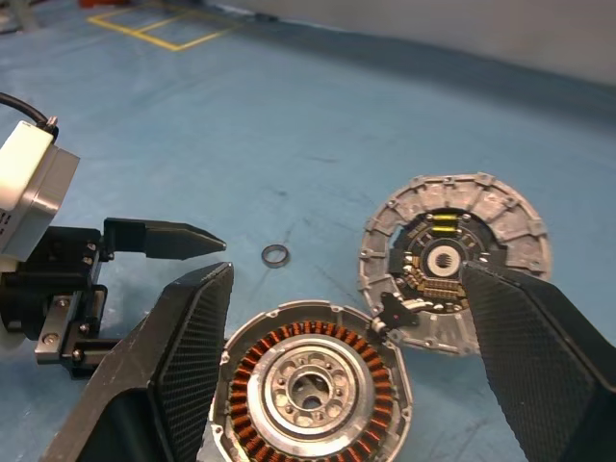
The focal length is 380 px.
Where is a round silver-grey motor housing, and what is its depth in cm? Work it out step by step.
Pixel: (441, 221)
Edge pixels: (406, 303), (513, 189)
Apparent span = √((513 − 406)² + (303 − 189)²) = 156 px
Actual span ≈ 7.8 cm
Depth = focal length × actual span ÷ apparent span = 380 × 7.8 ÷ 156 = 19.0 cm
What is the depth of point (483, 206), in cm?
19.3
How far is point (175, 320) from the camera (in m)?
0.07
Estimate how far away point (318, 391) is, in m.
0.19
